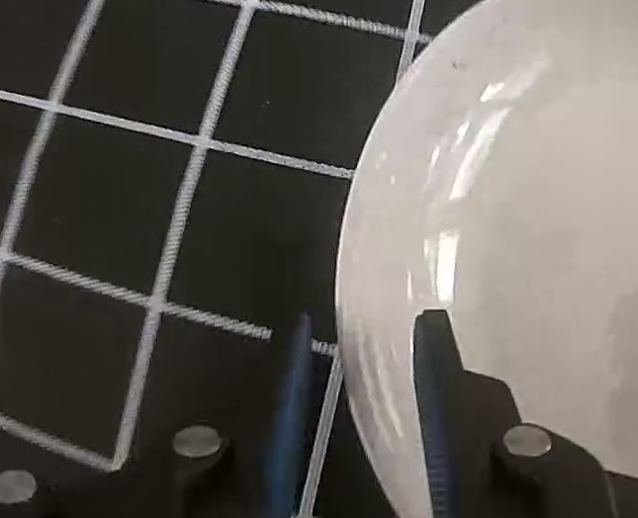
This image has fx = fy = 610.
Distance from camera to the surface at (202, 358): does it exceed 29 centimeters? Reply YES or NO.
NO
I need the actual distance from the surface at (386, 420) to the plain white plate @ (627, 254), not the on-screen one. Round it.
Around 8 centimeters
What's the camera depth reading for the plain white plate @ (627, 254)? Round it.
Around 15 centimeters
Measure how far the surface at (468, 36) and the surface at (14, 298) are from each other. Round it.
Around 15 centimeters
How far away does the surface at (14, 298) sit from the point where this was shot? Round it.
Around 16 centimeters
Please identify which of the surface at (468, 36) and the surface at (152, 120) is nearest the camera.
The surface at (468, 36)
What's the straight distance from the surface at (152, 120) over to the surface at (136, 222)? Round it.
Around 3 centimeters
